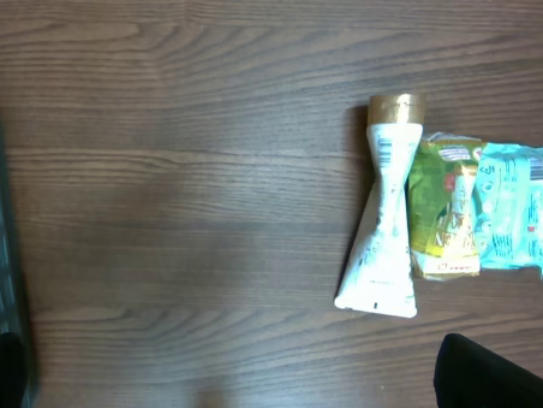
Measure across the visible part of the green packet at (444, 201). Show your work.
Physical span ~ 13.4 cm
Endpoints: (441, 279), (448, 134)
Apparent span = sqrt((448 - 441)**2 + (279 - 134)**2) = 145 px
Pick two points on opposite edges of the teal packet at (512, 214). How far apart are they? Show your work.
Physical span ~ 11.9 cm
Endpoints: (512, 268), (514, 144)
Apparent span = sqrt((514 - 512)**2 + (268 - 144)**2) = 124 px
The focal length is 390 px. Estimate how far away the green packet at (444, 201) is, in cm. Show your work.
Distance from the camera = focal length * physical span / apparent span = 390 * 13.4 / 145 = 36.0 cm
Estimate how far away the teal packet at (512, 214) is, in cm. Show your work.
Distance from the camera = focal length * physical span / apparent span = 390 * 11.9 / 124 = 37.4 cm
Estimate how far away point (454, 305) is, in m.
0.407
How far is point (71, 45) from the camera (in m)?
0.387
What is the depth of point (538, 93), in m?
0.392
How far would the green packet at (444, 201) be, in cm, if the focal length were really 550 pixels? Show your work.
Distance from the camera = focal length * physical span / apparent span = 550 * 13.4 / 145 = 50.8 cm
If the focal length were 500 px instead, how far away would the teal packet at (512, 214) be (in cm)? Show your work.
Distance from the camera = focal length * physical span / apparent span = 500 * 11.9 / 124 = 48.0 cm
